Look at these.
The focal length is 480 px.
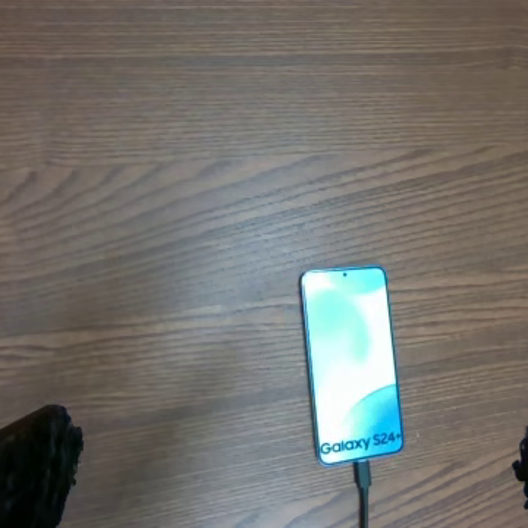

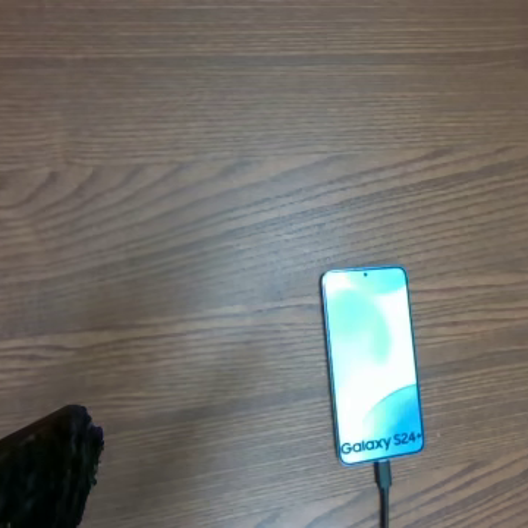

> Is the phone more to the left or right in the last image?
right
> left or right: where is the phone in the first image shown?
right
